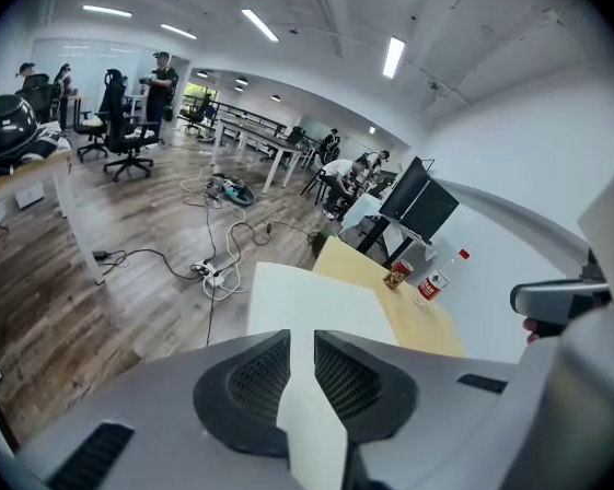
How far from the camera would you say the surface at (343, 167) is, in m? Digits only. 2.66
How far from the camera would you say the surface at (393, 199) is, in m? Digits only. 1.09
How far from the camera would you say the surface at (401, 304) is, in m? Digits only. 0.44
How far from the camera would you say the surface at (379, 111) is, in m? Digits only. 3.28
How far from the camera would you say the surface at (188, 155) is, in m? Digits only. 2.29
